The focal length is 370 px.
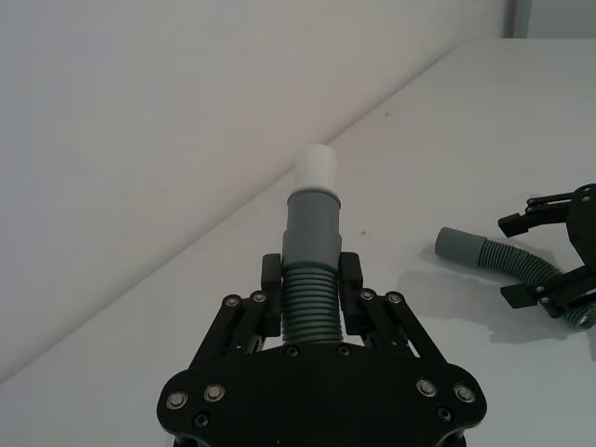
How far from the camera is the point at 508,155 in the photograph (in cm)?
40.9

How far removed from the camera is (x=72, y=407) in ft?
0.854

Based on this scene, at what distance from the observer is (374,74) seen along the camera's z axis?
0.552 metres

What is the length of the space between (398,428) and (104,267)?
317mm

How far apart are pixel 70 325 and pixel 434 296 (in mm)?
322

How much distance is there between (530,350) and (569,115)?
1.099 feet

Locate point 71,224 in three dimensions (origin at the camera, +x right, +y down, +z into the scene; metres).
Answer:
(-0.184, 0.000, 0.295)

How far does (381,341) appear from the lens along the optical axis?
0.401 feet

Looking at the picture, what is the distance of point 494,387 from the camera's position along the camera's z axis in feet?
0.775

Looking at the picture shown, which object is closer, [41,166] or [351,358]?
[351,358]

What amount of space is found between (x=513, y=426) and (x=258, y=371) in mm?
198

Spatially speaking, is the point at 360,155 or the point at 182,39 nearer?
the point at 182,39

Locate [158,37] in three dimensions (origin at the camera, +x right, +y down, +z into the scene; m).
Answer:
(-0.111, -0.149, 0.290)

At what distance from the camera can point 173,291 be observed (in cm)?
33.2

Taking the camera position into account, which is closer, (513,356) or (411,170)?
(513,356)

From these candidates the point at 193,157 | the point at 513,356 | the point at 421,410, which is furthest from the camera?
the point at 193,157

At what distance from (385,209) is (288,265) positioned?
9.65 inches

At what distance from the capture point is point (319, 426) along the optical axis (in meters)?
0.087

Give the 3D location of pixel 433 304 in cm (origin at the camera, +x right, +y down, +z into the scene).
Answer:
(10.8, 6.4, 28.9)

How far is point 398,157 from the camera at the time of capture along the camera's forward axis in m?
0.447

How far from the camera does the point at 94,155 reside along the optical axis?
0.940 feet

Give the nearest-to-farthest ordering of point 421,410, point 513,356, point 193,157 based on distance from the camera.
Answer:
point 421,410, point 513,356, point 193,157
